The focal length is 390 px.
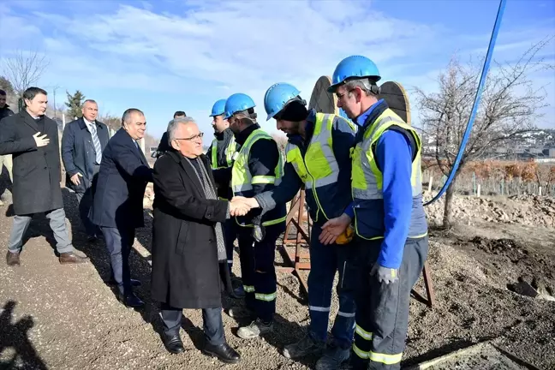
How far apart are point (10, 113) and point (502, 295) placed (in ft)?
25.9

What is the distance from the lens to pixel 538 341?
376 cm

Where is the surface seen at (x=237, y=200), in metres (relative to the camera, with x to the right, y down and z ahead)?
(-0.34, 0.14, 3.34)

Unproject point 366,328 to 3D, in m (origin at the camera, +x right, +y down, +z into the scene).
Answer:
(0.62, 1.01, 2.73)

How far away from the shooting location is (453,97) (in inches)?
323

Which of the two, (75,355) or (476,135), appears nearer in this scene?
(75,355)

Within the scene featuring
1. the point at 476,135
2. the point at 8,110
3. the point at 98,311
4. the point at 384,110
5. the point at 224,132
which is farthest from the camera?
the point at 476,135

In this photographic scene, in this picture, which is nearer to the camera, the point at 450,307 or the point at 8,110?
the point at 450,307

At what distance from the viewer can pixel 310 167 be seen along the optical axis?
10.3 feet

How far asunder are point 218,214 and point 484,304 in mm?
3609

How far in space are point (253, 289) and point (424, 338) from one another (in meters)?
1.79

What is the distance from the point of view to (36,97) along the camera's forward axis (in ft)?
14.8

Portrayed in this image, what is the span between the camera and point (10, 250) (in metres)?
4.64

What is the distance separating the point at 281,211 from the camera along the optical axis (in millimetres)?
3777

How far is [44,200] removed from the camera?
459 centimetres

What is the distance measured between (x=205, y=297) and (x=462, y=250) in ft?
21.6

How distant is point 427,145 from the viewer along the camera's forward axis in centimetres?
891

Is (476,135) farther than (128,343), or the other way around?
(476,135)

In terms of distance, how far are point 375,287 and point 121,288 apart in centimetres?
298

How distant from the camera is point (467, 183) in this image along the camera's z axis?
18.9 m

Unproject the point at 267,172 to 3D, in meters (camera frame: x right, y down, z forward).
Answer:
(-0.09, -0.12, 3.62)

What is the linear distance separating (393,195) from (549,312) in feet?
11.7

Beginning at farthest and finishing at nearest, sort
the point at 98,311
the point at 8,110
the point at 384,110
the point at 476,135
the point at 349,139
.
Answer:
the point at 476,135 → the point at 8,110 → the point at 98,311 → the point at 349,139 → the point at 384,110
